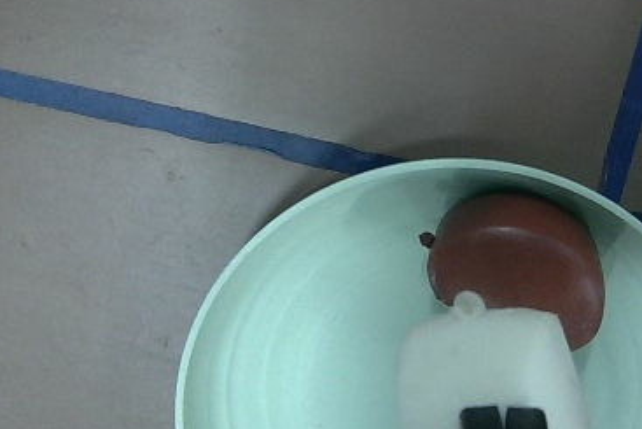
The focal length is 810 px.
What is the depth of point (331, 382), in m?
0.309
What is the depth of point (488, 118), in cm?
29.3
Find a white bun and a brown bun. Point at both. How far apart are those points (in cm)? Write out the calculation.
White bun: pixel (495, 389), depth ≈ 17.1 cm
Brown bun: pixel (516, 261), depth ≈ 26.3 cm
Difference across the image ≈ 2.2 cm
Depth difference = 26.3 - 17.1 = 9.2 cm
Total distance = √(difference across the image² + depth difference²) = √(2.2² + 9.2²) = 9.5 cm
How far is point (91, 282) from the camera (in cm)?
30.4
